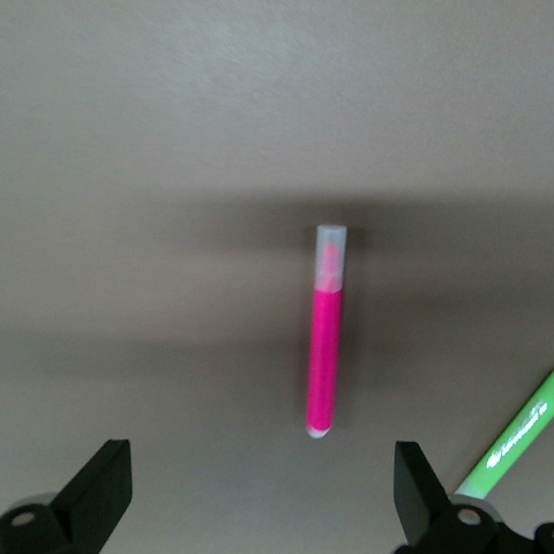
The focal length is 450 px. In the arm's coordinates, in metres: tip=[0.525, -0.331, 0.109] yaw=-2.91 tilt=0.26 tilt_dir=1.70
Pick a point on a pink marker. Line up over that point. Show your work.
Pink marker: pixel (324, 346)
Going straight down, the gripper lands at: (279, 324)
Offset right in the image ≈ 0.027 m
Offset up in the image ≈ -0.011 m
Image right, in the arm's axes = (cos(yaw), sin(yaw)) = (cos(-2.91), sin(-2.91)) = (-0.973, -0.230)
Image up, in the arm's axes = (-sin(yaw), cos(yaw)) = (0.230, -0.973)
Move = offset right × image right + offset up × image up = 0.027 × (-0.973, -0.230) + (-0.011) × (0.230, -0.973) = (-0.029, 0.004) m
Goal = tip + move = (0.525, -0.331) + (-0.029, 0.004) = (0.496, -0.327) m
Length of the move = √((-0.029)² + 0.004²) = 0.029 m
Lined up before moving (within 0.02 m)? 0.029 ≥ 0.02, so no
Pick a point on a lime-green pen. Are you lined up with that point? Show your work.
Lime-green pen: pixel (521, 434)
Going straight down, the gripper lands at: (279, 324)
Offset right in the image ≈ 0.147 m
Offset up in the image ≈ -0.069 m
Image right, in the arm's axes = (cos(yaw), sin(yaw)) = (cos(-2.91), sin(-2.91)) = (-0.973, -0.230)
Image up, in the arm's axes = (-sin(yaw), cos(yaw)) = (0.230, -0.973)
Move = offset right × image right + offset up × image up = 0.147 × (-0.973, -0.230) + (-0.069) × (0.230, -0.973) = (-0.159, 0.033) m
Goal = tip + move = (0.525, -0.331) + (-0.159, 0.033) = (0.366, -0.298) m
Length of the move = √((-0.159)² + 0.033²) = 0.162 m
Lined up (within 0.02 m)? 0.162 ≥ 0.02, so no
